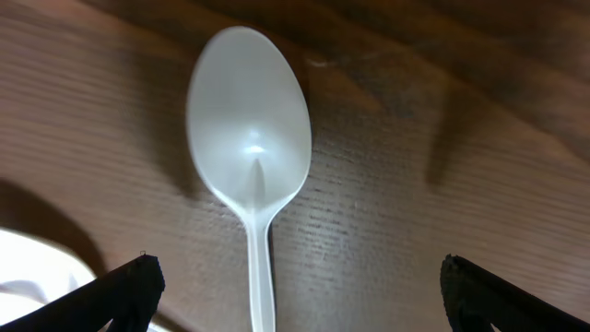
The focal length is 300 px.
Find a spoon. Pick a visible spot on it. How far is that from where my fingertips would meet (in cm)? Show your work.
Where the fingertips would meet: pixel (294, 272), depth ≈ 9.5 cm
Spoon: pixel (249, 128), depth ≈ 9.2 cm
Ahead = object depth − fingertip depth = 9.2 − 9.5 = -0.3 cm
Right of the fingertips ≈ -1.4 cm
Down from the fingertips ≈ -4.5 cm
Straight-line distance = √(ahead² + right² + down²) = √((-0.3)² + (-1.4)² + (-4.5)²) = 4.7 cm
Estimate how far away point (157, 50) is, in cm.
8.9
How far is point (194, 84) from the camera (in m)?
0.090
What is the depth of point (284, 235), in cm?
12.2
